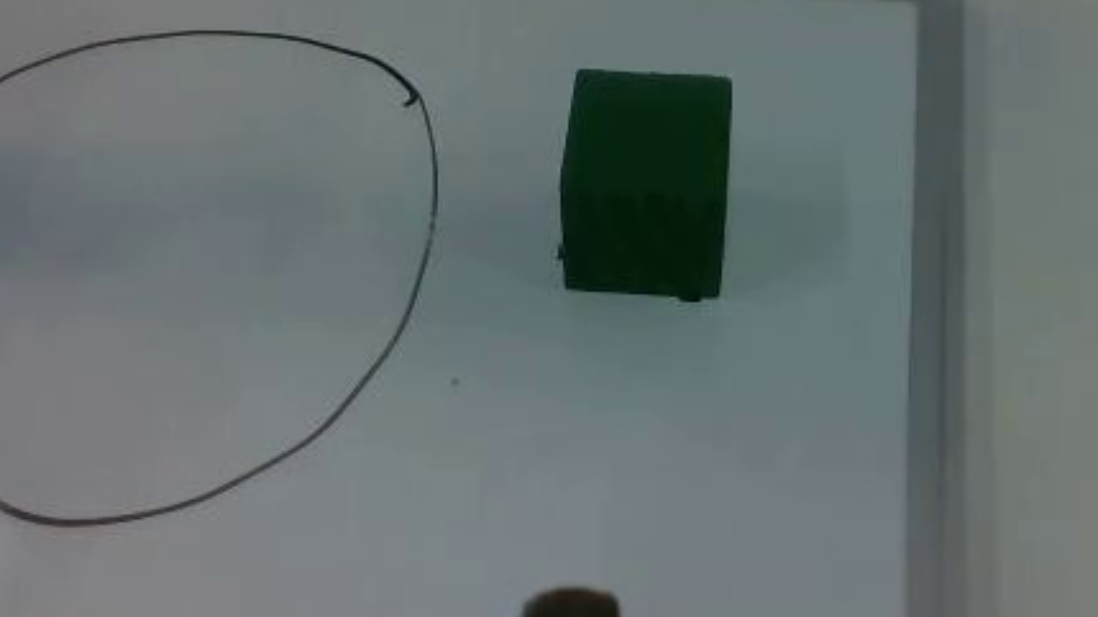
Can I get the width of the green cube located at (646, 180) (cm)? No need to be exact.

Close to 5cm.

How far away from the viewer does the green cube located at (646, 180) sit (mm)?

It's roughly 448mm from the lens.

